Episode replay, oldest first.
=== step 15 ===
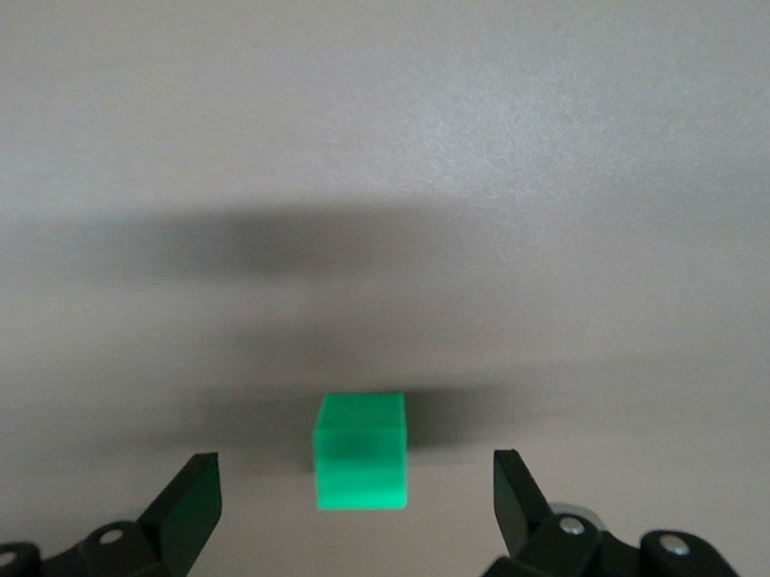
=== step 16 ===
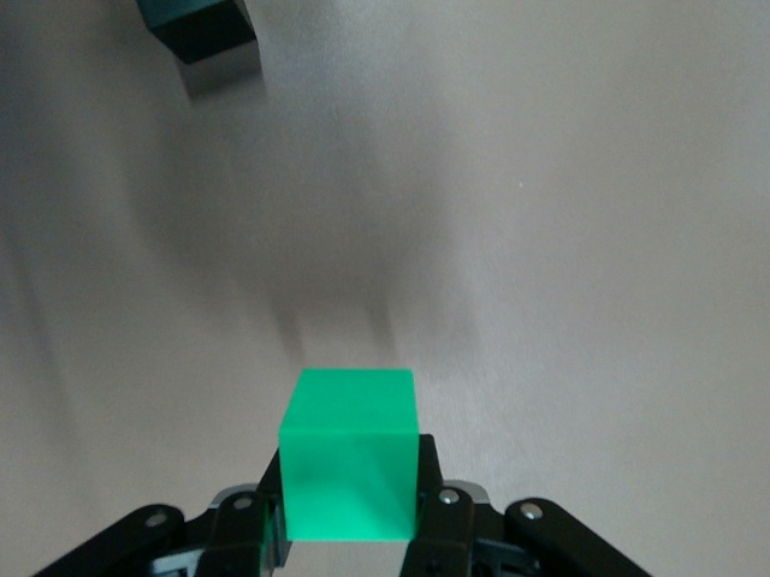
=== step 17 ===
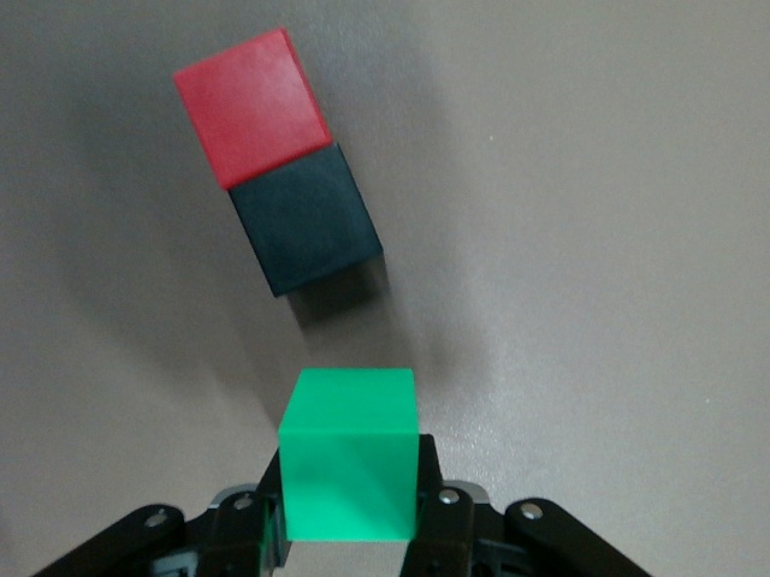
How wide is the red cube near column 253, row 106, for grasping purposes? Roughly 3.2 cm.
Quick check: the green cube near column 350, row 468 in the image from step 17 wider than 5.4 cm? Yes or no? No.
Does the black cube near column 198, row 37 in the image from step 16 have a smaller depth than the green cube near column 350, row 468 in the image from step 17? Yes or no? No.
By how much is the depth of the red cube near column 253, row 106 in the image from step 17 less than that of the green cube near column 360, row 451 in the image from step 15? 5.4 cm.
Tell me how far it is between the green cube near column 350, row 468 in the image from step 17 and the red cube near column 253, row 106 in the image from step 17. Roughly 9.4 cm.
